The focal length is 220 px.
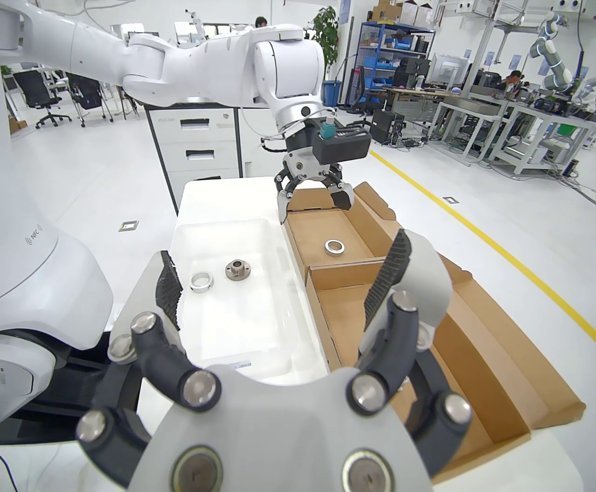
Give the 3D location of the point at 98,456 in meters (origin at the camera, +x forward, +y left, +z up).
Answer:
(0.050, 0.046, -0.054)

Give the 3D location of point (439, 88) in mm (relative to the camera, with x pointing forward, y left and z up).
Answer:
(3634, -2628, 2533)

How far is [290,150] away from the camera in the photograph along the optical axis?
14.19 inches

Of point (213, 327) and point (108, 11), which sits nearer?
point (213, 327)

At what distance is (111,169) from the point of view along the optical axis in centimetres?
232.6

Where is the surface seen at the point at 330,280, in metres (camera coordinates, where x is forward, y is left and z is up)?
(0.465, -0.089, -0.092)

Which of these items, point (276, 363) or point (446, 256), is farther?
point (446, 256)

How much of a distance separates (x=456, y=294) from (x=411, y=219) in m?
1.61

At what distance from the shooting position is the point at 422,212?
2.05m

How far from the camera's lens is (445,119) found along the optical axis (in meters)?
3.79

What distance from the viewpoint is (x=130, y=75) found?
362 mm

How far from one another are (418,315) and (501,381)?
379 millimetres

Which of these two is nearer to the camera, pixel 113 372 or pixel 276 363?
pixel 113 372

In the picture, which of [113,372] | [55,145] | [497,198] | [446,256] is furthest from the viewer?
[55,145]

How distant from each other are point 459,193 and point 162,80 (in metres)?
2.93

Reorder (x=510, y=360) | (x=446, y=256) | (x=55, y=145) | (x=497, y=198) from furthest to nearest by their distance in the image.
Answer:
1. (x=55, y=145)
2. (x=497, y=198)
3. (x=446, y=256)
4. (x=510, y=360)

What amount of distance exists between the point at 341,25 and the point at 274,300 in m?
6.55

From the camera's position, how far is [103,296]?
431 mm

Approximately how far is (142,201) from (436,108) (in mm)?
4584

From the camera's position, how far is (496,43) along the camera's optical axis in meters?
3.27

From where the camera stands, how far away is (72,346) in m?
0.37

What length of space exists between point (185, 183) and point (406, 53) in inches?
230.50

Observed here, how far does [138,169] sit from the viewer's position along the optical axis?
2346 mm
